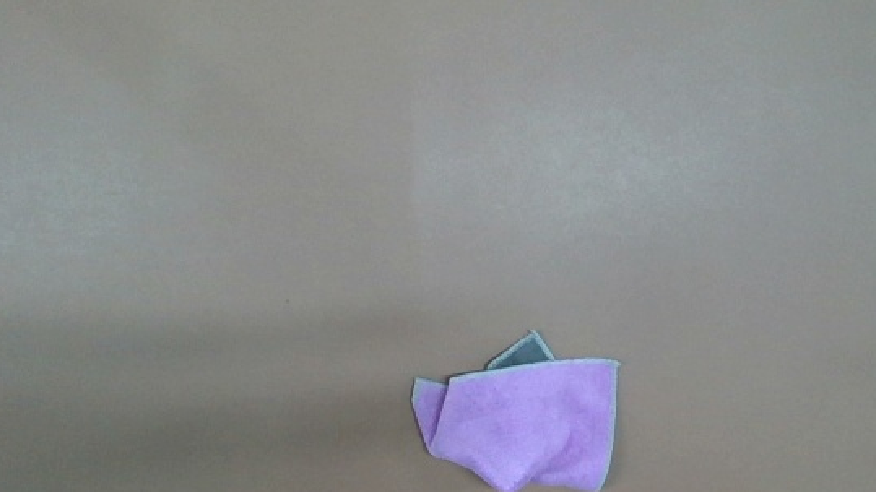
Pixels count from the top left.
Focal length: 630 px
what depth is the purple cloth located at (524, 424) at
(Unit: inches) about 23.9 inches
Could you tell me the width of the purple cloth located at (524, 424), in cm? about 11.6 centimetres
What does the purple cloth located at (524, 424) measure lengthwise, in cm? about 19.0 centimetres
